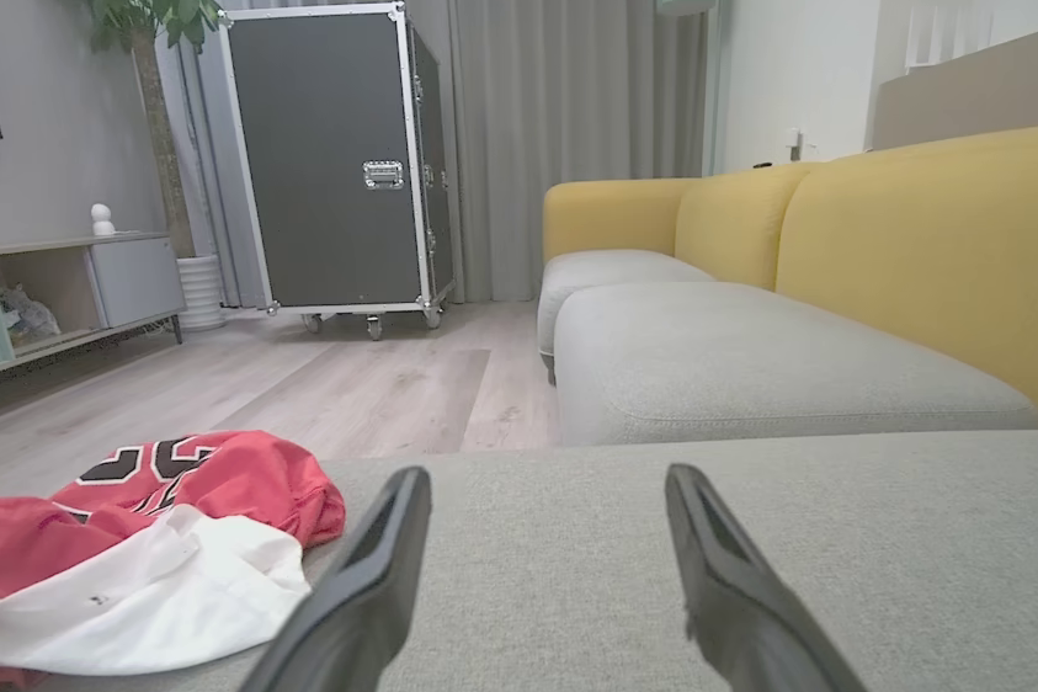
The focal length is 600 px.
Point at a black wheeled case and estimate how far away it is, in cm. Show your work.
Location: (335, 152)
Edges: (251, 185), (421, 157)
Size in pixels = sqrt((421 - 251)^2 + (185 - 157)^2) = 172 px
Real size ≈ 71.7 cm
Depth = focal length * real size / size in pixels = 600 * 71.7 / 172 = 250.1 cm
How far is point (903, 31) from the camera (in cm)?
165.9
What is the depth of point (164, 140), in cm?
284.3
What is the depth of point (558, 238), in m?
2.869
